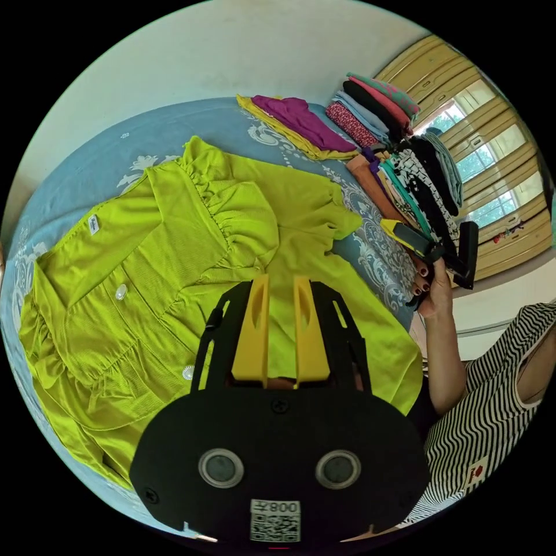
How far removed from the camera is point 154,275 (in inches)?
7.23

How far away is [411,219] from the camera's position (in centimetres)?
40.5

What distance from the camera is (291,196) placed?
0.307 m

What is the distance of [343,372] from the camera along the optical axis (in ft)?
0.200

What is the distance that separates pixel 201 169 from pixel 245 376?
32.2 centimetres

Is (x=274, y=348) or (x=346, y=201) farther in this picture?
(x=346, y=201)

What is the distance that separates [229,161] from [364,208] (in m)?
0.391

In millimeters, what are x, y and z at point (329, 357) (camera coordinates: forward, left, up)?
(68, -23, -34)

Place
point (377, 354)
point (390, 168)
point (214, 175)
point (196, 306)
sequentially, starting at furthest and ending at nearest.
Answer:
point (390, 168) → point (377, 354) → point (214, 175) → point (196, 306)

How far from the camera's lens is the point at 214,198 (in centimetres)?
22.9

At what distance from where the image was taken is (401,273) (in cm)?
41.9

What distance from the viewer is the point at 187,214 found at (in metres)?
0.216

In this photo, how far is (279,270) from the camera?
0.839 feet

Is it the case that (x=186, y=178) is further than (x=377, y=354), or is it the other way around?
(x=377, y=354)

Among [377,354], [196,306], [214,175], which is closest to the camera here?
[196,306]

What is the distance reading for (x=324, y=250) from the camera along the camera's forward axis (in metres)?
0.286

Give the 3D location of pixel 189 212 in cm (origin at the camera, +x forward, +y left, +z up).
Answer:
(21.7, 13.9, 10.9)

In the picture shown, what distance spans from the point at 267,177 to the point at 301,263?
0.678ft

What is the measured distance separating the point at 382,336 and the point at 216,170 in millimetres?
463

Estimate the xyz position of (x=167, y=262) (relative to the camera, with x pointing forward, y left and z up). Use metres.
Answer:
(0.194, 0.155, 0.029)

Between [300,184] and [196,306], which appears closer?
[196,306]

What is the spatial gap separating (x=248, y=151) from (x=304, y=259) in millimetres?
302

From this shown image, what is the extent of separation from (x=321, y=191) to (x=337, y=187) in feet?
0.203
